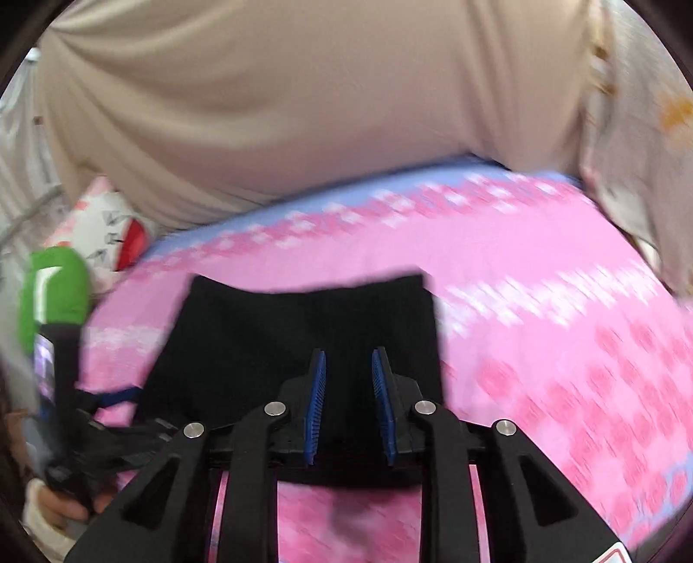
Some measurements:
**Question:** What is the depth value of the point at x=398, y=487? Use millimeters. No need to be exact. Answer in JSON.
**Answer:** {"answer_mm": 145}

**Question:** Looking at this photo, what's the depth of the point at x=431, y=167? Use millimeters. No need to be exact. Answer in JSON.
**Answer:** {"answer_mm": 513}

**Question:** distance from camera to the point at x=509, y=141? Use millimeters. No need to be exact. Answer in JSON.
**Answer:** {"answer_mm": 378}

